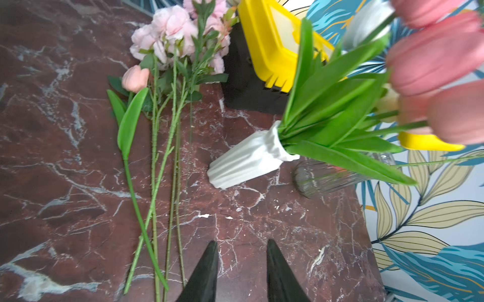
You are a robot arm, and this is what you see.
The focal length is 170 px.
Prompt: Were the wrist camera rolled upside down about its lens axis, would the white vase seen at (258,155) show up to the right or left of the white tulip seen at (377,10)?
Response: Right

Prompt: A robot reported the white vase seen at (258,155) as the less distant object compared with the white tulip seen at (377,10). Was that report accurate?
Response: No

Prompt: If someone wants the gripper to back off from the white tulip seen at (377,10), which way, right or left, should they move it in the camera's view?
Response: Left

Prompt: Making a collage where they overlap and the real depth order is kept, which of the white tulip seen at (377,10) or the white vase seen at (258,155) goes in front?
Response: The white tulip

